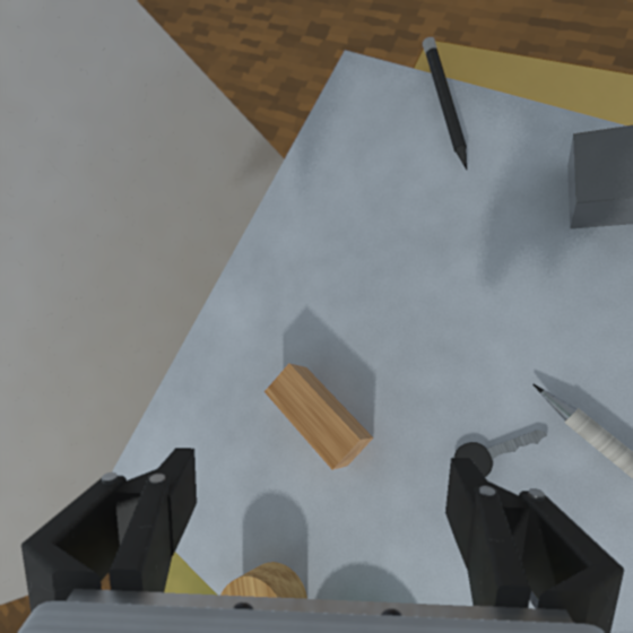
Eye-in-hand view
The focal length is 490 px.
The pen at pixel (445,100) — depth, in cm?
27.7 cm.
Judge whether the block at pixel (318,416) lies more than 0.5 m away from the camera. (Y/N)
N.
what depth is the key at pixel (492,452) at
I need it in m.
0.238 m.
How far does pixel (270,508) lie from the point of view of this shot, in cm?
28.0 cm.
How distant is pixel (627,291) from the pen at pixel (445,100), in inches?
5.6 in.
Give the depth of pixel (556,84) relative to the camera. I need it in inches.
10.4 in.
